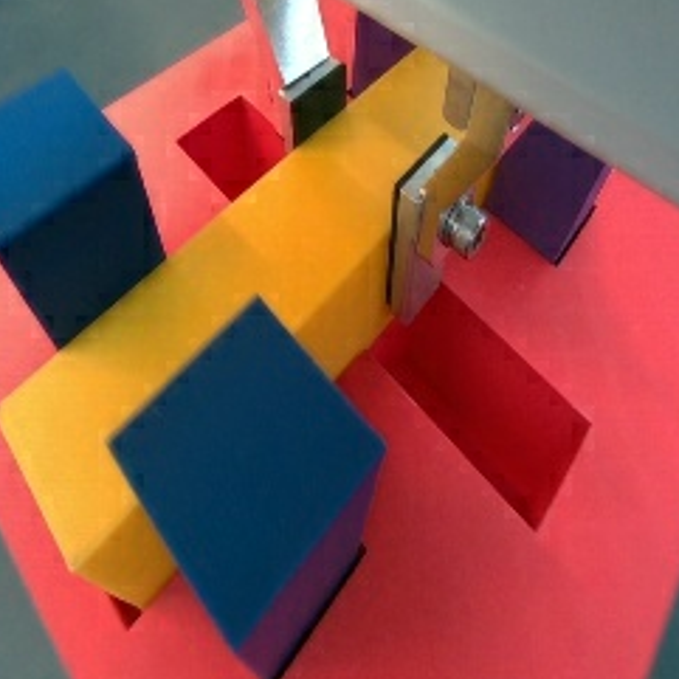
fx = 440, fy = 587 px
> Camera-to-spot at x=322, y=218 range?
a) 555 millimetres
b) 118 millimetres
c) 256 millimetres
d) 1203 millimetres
b)
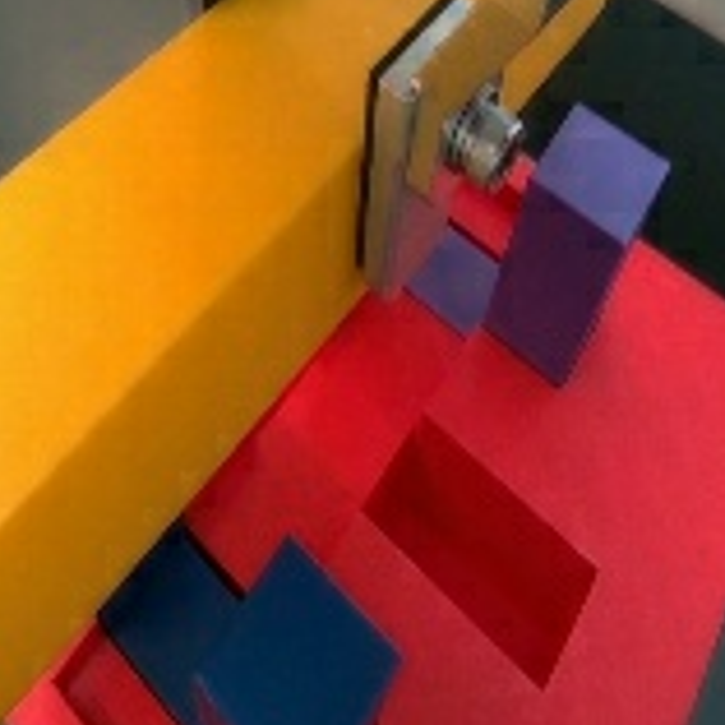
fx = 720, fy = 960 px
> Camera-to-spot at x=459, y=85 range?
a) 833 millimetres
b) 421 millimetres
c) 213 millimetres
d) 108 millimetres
d)
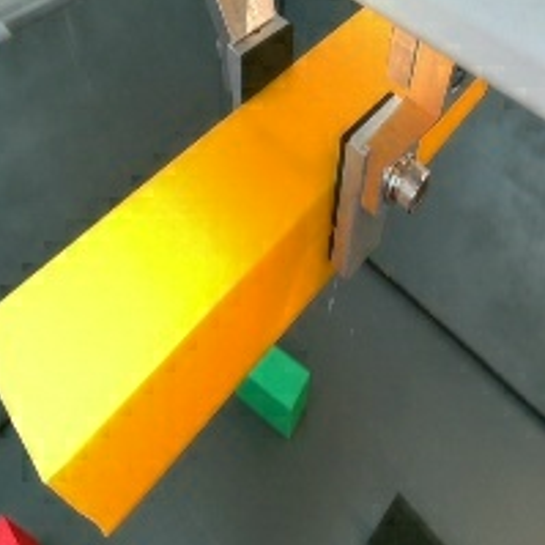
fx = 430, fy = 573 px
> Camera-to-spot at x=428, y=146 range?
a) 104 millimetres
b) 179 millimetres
b)
